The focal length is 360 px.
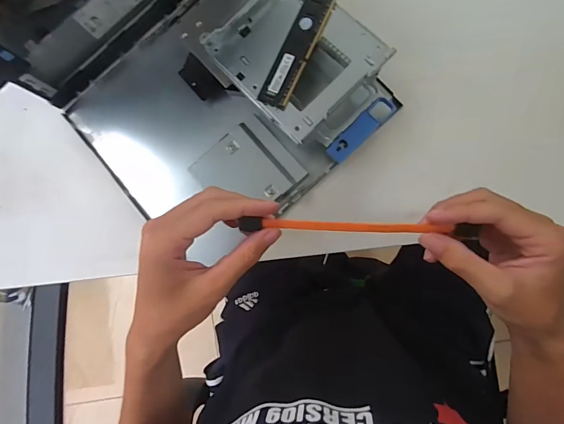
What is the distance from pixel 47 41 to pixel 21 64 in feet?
0.12

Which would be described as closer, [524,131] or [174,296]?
[174,296]

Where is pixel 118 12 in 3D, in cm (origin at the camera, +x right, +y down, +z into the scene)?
(-18.5, -22.4, 39.6)

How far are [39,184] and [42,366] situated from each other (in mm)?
1038

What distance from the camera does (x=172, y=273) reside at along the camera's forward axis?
258 mm

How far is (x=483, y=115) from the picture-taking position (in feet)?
1.61

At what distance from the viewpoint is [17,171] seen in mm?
455

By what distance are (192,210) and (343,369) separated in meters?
0.24

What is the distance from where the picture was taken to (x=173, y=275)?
25.8cm

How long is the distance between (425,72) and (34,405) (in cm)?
145.8

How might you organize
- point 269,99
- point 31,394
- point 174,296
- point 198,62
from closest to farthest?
1. point 174,296
2. point 269,99
3. point 198,62
4. point 31,394

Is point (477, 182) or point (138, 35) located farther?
point (477, 182)

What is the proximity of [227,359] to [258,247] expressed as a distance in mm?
342

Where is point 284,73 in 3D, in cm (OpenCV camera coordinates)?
(0.3, -13.7, 34.8)

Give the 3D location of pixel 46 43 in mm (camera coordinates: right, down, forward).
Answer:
(-249, -179, 375)

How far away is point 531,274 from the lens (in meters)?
0.26

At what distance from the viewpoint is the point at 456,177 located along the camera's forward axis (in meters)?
0.54

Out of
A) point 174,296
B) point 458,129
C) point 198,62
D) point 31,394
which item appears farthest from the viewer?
point 31,394

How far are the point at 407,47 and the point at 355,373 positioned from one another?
16.88 inches

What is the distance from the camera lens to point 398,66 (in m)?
0.51

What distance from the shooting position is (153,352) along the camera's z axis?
28.1 cm

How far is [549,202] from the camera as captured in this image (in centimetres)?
46.0
